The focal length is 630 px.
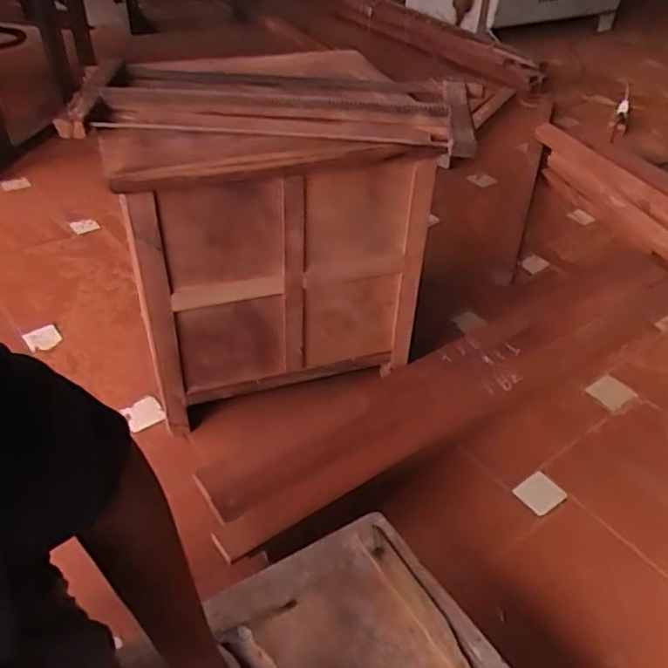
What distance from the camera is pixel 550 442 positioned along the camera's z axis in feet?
3.603

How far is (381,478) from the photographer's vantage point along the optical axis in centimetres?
97.7

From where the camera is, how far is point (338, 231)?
0.919 meters

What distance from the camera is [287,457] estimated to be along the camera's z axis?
1.007 metres

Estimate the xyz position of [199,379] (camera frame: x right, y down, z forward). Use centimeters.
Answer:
(-21.8, 7.4, 102.7)

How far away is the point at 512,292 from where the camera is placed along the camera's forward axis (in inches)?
55.13

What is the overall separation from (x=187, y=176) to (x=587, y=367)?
837mm

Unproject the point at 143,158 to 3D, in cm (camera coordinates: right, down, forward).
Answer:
(-23.3, -21.5, 77.7)

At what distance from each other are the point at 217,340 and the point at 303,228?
22.4 centimetres

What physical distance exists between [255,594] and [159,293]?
0.413 metres

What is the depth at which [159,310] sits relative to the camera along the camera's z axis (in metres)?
0.890

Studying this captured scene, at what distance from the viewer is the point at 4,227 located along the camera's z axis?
1520 mm

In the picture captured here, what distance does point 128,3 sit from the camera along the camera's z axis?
2410 millimetres

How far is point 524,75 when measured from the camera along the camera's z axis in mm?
2221

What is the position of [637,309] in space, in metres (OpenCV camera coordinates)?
(0.647, -0.053, 1.350)

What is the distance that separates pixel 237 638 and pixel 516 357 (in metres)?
0.727

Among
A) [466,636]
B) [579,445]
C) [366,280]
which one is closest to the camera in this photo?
[466,636]

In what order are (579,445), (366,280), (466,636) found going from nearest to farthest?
(466,636), (366,280), (579,445)

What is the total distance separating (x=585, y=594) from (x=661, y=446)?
35.1 centimetres

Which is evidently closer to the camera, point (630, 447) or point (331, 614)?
point (331, 614)

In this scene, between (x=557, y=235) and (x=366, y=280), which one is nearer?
(x=366, y=280)

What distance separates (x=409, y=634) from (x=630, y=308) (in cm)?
91.4
